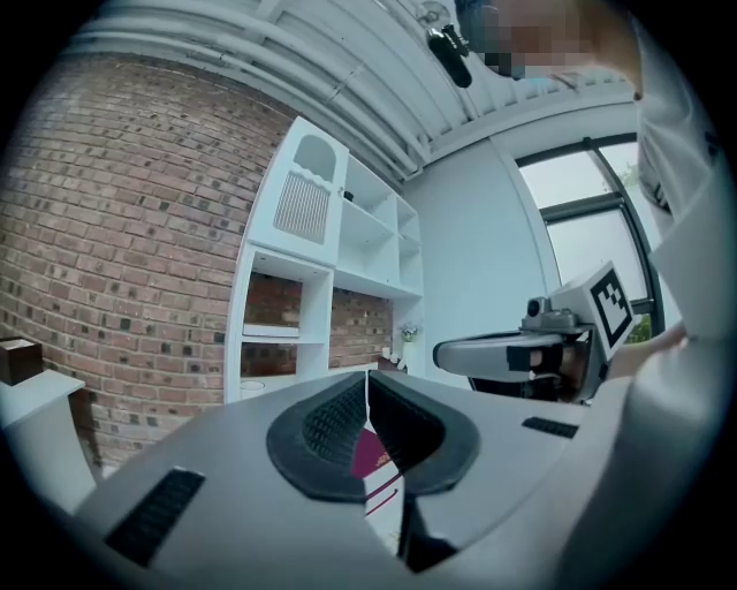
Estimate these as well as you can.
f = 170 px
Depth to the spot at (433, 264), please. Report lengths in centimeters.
127.6 cm
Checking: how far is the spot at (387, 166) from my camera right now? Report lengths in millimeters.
1552 mm
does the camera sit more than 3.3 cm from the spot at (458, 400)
yes
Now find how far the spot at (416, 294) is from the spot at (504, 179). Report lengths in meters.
1.236 m
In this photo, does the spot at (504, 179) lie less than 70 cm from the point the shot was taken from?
no
